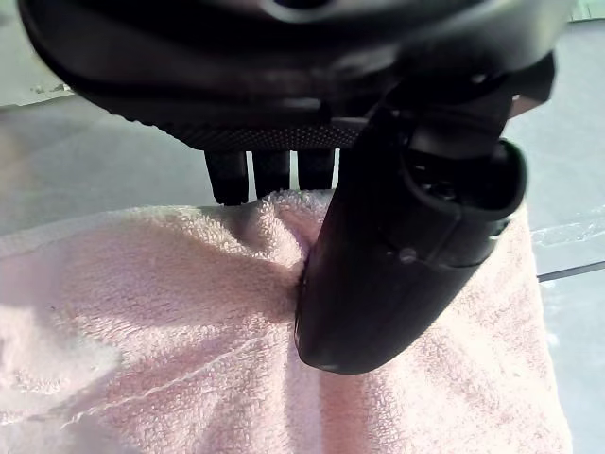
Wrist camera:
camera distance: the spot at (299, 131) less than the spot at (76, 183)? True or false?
true
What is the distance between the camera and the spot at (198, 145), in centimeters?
7.8 cm, roughly.
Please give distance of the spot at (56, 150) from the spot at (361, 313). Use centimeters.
I get 25.9 cm.
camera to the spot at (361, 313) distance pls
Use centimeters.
Around 6.8 cm.
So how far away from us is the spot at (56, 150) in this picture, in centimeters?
The spot at (56, 150) sits about 21.1 cm away.
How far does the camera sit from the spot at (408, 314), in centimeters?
6.7 cm from the camera.
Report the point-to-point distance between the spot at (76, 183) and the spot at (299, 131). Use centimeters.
It comes to 22.1 cm.
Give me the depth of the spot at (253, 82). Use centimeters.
It's 4.7 cm away.
